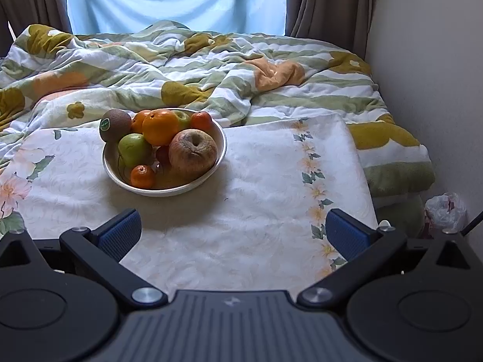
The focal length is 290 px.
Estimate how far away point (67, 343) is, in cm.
3.7
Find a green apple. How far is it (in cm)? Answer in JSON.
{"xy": [134, 149], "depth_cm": 41.1}
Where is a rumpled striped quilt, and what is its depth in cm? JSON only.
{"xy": [149, 71], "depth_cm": 97.2}
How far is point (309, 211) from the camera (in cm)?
38.4
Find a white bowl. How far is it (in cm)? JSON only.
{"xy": [164, 191], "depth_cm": 36.9}
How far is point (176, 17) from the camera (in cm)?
151.8
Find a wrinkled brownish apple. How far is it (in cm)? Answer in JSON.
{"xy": [193, 152], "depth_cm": 38.5}
